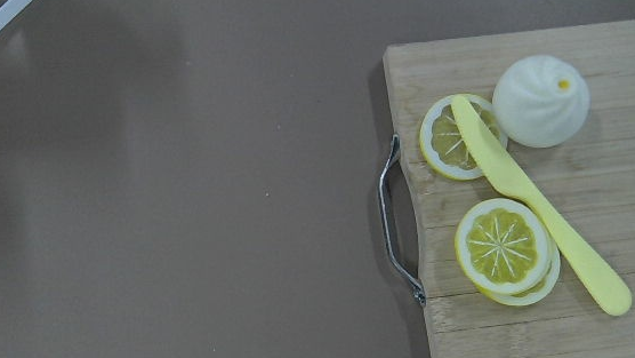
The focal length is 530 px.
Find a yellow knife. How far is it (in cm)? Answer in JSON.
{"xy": [608, 288], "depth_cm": 33.6}
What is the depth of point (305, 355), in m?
0.34
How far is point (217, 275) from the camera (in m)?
0.35
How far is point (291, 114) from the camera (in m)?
0.37
